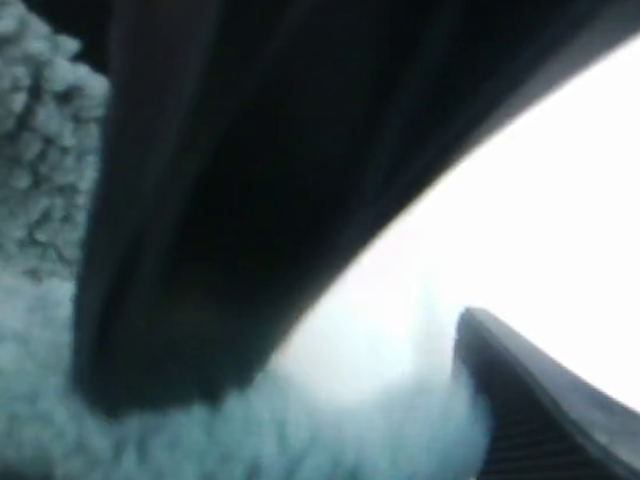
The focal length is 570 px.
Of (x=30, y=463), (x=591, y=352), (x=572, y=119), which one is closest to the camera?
(x=30, y=463)

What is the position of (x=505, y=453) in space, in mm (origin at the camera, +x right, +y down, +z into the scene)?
(30, 35, 95)

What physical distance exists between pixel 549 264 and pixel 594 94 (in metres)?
0.096

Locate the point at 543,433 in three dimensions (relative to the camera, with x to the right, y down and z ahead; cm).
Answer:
(3.1, 2.7, 8.1)

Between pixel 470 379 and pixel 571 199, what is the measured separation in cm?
13.5

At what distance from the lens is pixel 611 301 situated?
7.78 inches

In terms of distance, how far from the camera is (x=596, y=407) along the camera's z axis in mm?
80

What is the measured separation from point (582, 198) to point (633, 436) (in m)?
0.165

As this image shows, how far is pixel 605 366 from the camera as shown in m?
0.184

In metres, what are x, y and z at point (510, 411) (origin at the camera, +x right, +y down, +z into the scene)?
(0.031, 0.027, 0.092)

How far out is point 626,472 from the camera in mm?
62

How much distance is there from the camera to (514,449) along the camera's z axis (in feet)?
0.298

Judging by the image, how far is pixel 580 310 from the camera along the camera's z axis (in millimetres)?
194

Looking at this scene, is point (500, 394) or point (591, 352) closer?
point (500, 394)

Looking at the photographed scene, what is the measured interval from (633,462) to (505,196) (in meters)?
0.161

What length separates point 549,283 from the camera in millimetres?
198

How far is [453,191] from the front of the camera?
21.3 cm

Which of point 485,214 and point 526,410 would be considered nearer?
point 526,410

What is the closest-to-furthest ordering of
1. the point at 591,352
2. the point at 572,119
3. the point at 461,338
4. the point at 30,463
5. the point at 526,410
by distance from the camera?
the point at 30,463 → the point at 526,410 → the point at 461,338 → the point at 591,352 → the point at 572,119

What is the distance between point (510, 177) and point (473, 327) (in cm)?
12.8

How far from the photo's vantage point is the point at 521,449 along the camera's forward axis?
88 mm

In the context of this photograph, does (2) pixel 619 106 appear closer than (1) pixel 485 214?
No
